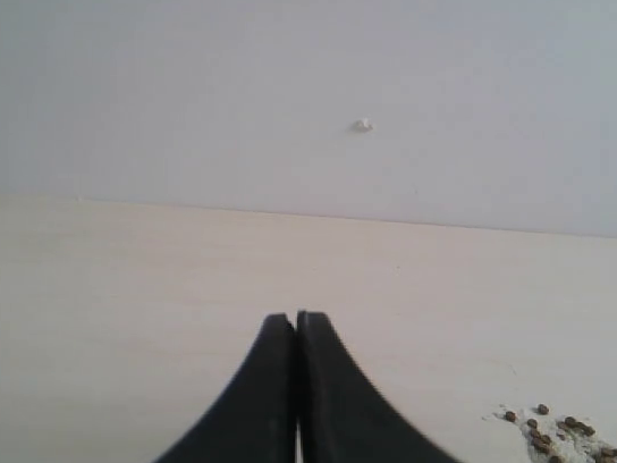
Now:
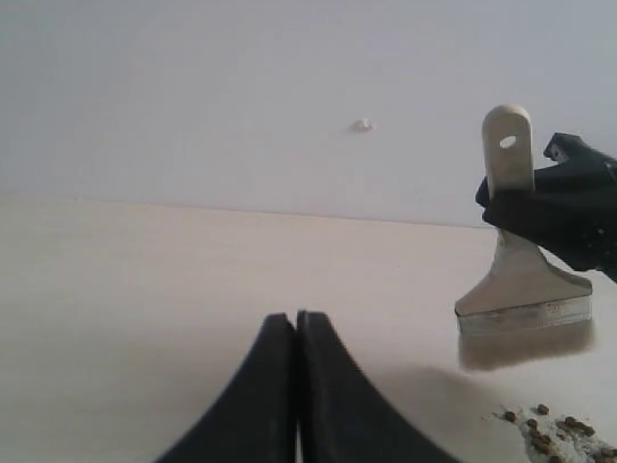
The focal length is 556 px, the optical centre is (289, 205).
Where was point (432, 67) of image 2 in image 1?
[431, 68]
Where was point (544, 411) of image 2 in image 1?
[545, 411]
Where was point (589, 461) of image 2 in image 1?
[589, 461]
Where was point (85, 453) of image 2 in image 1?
[85, 456]
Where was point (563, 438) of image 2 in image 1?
[563, 438]
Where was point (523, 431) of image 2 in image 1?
[523, 431]
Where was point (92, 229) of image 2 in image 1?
[93, 233]
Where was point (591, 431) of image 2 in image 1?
[591, 431]
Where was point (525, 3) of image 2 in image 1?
[523, 3]
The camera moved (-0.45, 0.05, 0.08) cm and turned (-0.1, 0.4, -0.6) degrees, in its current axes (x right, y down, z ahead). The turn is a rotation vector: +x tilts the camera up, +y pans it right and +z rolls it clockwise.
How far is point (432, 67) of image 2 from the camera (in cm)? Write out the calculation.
Match in image 1: (431, 68)
Lens distortion: small
Without the rotation = (431, 68) rotated by (0.1, -0.4, 0.6) degrees = (428, 69)
Shift in x = 428 - 432 = -4 px, too small to triangulate
Depth by eye ≈ 63.0 cm
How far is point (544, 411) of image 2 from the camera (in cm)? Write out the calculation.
Match in image 1: (545, 411)
Lens distortion: small
Without the rotation = (545, 411) rotated by (0.1, -0.4, 0.6) degrees = (538, 412)
Shift in x = 538 - 544 = -6 px, too small to triangulate
Depth by eye ≈ 40.7 cm
